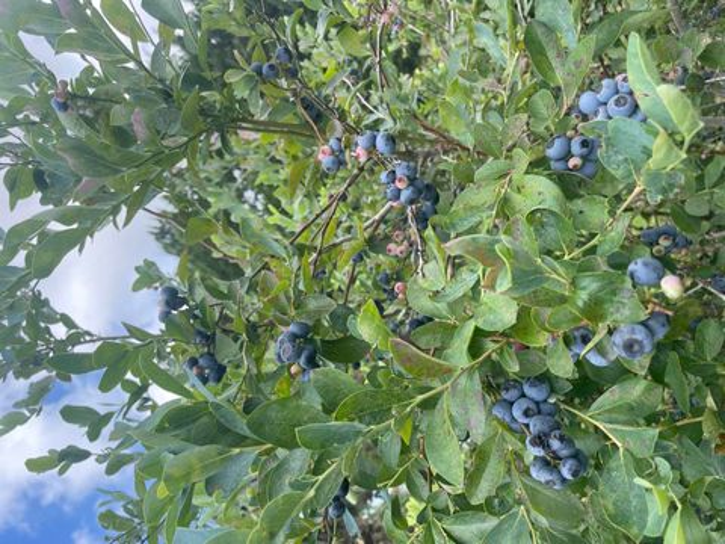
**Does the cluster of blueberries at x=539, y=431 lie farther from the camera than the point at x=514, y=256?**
Yep.

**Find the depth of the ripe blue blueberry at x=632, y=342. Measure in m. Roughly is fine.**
0.42 m.

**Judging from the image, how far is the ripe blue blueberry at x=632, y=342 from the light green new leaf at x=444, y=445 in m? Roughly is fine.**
0.09 m.

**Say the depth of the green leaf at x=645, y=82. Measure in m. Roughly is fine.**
0.37 m.

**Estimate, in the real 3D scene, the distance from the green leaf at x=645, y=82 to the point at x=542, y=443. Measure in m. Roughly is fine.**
0.19 m.

